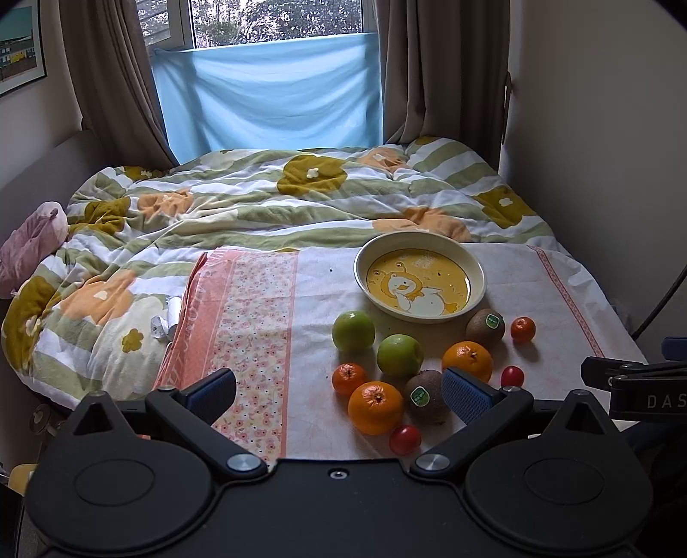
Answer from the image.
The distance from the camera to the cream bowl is 52.4 cm.
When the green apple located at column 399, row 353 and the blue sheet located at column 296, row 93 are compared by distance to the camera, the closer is the green apple.
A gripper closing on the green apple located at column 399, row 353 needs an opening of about 5.3 cm.
